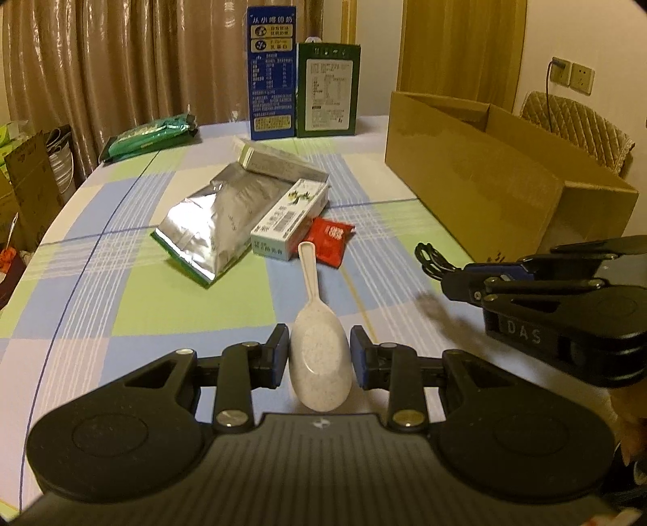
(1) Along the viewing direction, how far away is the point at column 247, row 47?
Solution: 424 mm
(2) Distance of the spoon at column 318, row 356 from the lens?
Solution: 136 mm
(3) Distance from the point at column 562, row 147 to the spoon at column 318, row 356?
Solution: 437 mm
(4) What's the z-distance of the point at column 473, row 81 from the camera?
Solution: 724 mm
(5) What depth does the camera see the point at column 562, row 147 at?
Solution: 307 mm
